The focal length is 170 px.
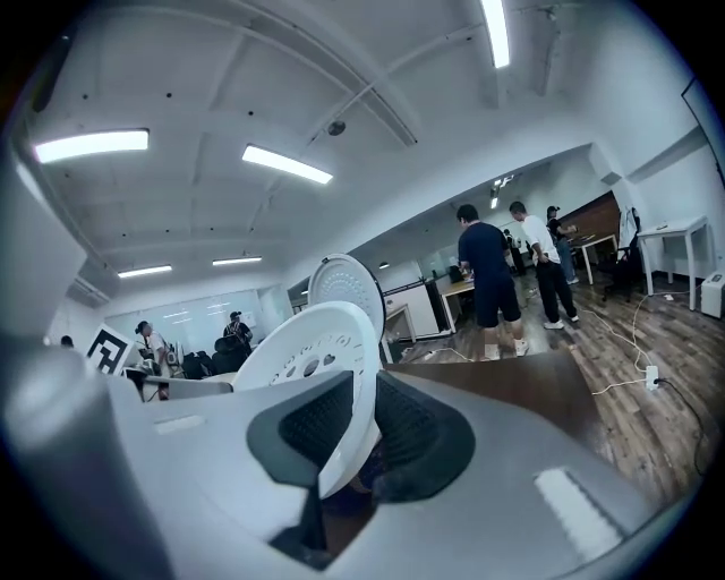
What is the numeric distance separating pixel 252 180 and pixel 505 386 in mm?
4019

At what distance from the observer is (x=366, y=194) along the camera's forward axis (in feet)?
10.292

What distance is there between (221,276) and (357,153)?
4.782m

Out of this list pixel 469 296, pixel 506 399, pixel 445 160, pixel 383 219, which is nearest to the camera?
pixel 506 399

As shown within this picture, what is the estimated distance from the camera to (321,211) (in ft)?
12.754

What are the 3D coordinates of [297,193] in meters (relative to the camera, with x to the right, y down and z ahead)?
(-1.480, -2.036, 3.267)

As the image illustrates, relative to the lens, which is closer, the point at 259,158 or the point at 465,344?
the point at 259,158

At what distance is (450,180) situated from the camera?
225.5 centimetres

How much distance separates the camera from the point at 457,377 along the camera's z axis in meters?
0.492

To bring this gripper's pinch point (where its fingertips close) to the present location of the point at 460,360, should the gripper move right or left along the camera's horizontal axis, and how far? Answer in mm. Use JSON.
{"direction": "right", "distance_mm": 1129}

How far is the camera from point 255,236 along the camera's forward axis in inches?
164.46

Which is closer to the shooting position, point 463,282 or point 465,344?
point 465,344

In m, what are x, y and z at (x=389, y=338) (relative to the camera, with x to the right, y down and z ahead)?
(0.341, 0.752, 2.474)

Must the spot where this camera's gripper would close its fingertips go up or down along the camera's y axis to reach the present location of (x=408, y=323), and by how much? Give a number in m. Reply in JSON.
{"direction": "down", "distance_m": 0.589}

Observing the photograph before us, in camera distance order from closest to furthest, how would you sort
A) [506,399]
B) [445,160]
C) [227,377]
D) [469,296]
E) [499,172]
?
[506,399] < [227,377] < [499,172] < [445,160] < [469,296]

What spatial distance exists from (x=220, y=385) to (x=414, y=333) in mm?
3101

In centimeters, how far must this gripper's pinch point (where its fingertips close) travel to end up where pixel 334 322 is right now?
7.0

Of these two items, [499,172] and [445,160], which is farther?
[445,160]

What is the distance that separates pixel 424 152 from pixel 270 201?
3.167m

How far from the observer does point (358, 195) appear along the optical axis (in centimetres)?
324.0

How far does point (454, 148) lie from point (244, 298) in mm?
6173

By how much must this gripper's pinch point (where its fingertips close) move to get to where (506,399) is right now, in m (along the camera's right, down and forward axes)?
(0.354, 0.223, 0.199)

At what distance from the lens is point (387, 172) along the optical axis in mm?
2797

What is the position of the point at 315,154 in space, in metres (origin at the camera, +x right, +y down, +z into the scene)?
(-0.843, -2.215, 2.365)

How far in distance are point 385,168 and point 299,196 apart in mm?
1952

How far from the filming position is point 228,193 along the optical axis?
2529 millimetres

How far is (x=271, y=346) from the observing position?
191 millimetres
